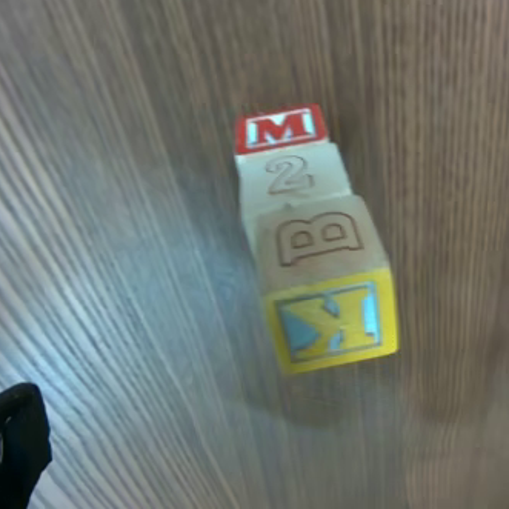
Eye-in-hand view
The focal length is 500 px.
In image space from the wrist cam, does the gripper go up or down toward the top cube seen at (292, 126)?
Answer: up
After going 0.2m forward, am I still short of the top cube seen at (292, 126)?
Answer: no
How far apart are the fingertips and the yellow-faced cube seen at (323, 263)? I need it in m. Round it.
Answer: about 0.03m
